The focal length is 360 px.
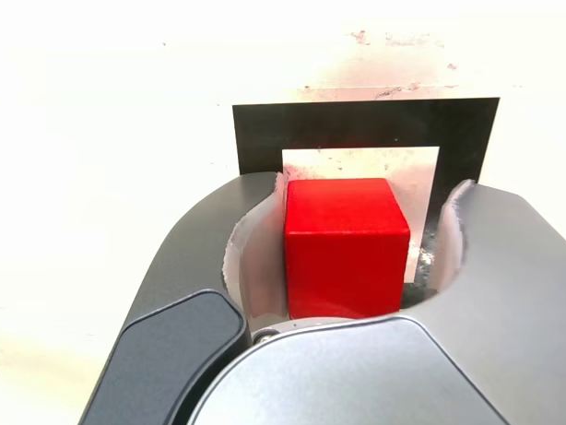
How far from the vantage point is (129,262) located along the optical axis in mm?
179

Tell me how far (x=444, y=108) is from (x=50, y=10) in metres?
0.143

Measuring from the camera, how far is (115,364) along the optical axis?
61 millimetres

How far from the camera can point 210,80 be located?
0.429ft

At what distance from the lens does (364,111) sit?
134mm

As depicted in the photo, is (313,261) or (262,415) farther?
(313,261)

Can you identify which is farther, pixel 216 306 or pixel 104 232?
pixel 104 232

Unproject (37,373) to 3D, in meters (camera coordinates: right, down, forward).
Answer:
(-0.162, 0.106, 0.234)

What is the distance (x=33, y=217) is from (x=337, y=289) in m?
0.145

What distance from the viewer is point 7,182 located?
0.158 metres

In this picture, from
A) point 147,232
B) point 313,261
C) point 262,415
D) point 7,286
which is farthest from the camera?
point 7,286

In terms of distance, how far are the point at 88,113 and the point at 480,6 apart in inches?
5.71

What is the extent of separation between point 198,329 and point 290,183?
0.088 metres

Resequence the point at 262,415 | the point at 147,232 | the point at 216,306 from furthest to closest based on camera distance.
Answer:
the point at 147,232, the point at 216,306, the point at 262,415

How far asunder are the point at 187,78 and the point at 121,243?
8.8cm

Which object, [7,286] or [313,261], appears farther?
[7,286]

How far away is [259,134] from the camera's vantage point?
0.460 feet

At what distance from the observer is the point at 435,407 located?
1.91 inches

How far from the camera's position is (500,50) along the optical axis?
12.1cm

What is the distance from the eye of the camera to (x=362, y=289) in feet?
0.395

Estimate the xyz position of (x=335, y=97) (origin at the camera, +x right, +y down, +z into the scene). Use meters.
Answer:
(0.019, -0.042, 0.132)

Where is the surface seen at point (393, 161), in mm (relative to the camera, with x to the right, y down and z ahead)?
(44, -20, 144)

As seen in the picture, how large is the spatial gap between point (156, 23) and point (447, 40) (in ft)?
0.325
